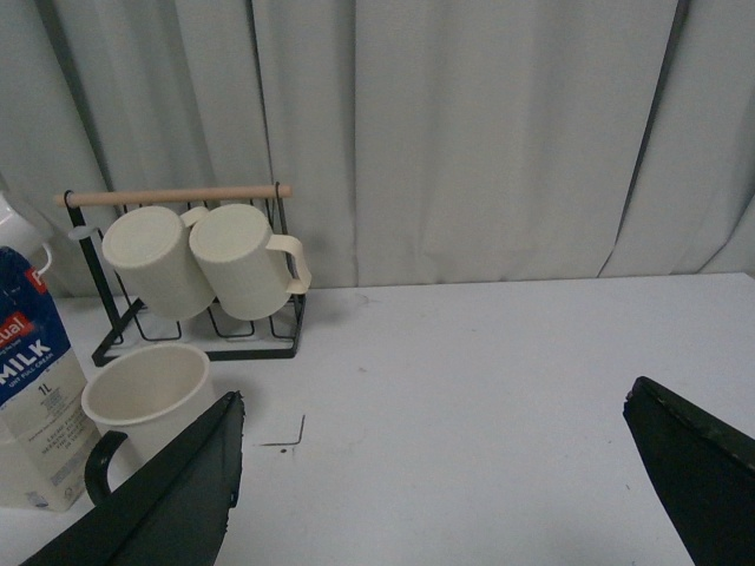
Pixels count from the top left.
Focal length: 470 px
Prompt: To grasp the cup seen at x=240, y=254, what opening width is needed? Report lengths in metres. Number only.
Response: 0.089

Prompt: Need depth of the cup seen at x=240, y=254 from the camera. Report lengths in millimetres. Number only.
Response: 424

